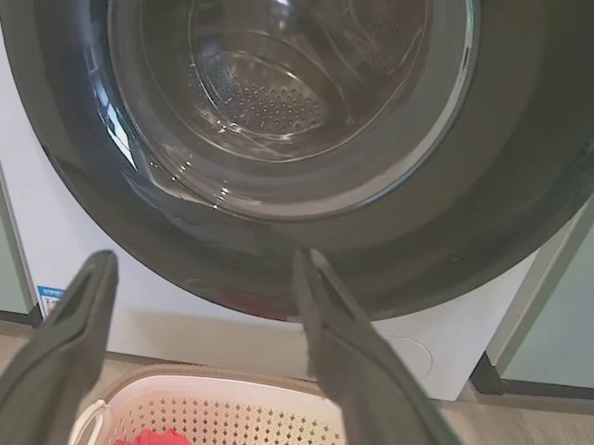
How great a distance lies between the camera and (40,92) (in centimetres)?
38.3

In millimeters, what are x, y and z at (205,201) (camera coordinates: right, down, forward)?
(-95, -22, 461)

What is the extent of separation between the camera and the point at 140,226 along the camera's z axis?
459 mm

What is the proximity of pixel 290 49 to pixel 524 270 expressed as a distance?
0.344m

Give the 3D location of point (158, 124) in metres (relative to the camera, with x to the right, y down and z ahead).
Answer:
(-0.143, -0.102, 0.445)

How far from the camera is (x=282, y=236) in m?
0.463

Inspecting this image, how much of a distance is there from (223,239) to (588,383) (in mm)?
523

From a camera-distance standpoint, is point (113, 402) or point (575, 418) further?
point (575, 418)

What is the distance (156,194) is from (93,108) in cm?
10.6

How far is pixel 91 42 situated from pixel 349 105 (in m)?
0.250

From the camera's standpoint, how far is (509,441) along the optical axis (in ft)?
2.159

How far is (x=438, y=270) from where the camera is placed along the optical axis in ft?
1.462

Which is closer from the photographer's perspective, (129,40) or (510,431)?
(129,40)

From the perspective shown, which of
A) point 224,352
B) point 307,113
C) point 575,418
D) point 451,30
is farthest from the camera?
point 575,418

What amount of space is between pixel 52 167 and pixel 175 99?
16.4 cm

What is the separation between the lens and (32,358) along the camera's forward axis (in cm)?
6.8

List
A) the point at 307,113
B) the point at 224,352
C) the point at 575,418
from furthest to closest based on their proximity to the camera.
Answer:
the point at 575,418
the point at 224,352
the point at 307,113

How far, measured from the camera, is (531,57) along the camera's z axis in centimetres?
35.9

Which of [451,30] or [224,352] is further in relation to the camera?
[224,352]

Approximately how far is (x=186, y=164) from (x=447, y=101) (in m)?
0.254

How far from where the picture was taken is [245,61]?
1.365 ft

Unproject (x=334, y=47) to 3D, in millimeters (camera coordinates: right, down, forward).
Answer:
(33, -156, 405)

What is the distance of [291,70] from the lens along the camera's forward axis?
0.419m
